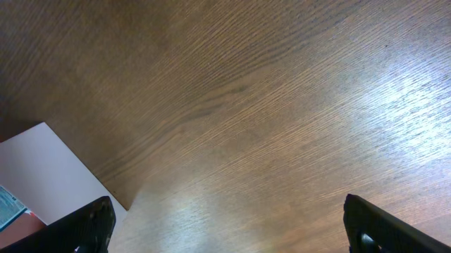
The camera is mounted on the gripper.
What's the horizontal offset of the container at pixel 42,172 from the tool tip in this view in cm? Roughly is fine. Use a full sentence. Answer: I need to move sideways to line up with the container at pixel 42,172, and the move is 24 cm to the left.
How far should the end effector advance along its axis to be level with the container at pixel 42,172 in cm? Roughly is fine. Use a full sentence. Answer: Along the tool axis, the container at pixel 42,172 sits beyond the tool tip by 17 cm.
